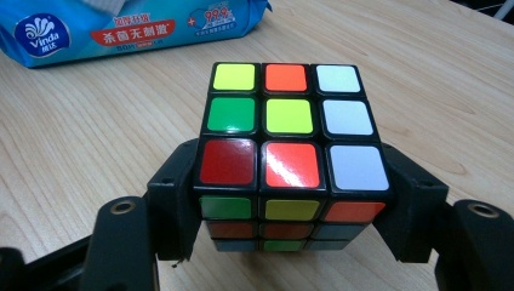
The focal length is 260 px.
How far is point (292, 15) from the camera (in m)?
0.282
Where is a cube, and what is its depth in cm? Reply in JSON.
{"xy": [285, 103], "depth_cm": 7.8}
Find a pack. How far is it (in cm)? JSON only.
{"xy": [121, 27], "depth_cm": 19.4}
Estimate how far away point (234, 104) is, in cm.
7.8
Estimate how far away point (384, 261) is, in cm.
13.4
